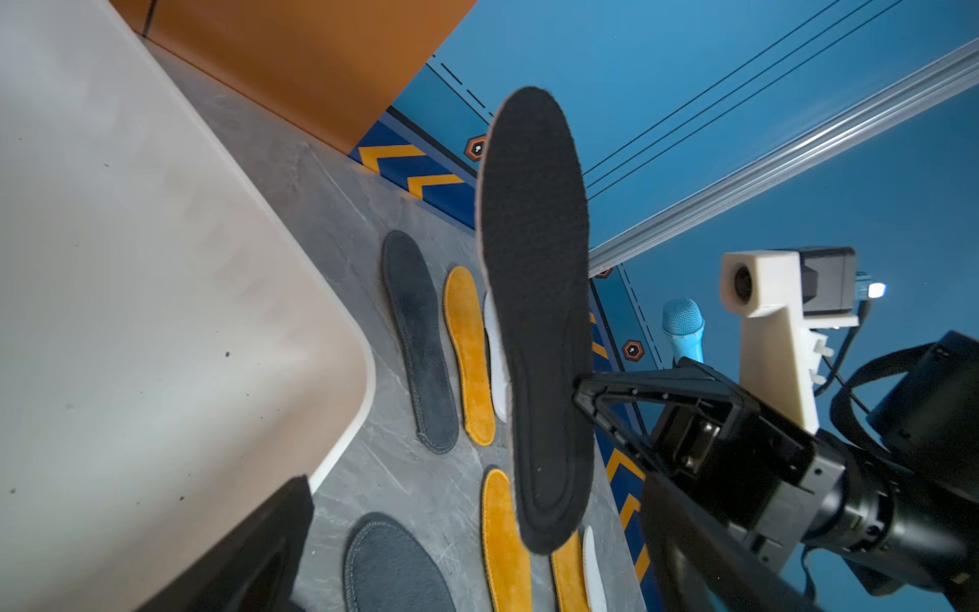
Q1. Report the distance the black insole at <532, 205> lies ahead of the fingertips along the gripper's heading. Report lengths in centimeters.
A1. 11 cm.

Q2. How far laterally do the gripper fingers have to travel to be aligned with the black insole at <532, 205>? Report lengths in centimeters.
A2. Right: 3 cm.

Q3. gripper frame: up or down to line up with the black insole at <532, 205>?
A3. Up.

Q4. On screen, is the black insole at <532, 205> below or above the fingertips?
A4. Above.

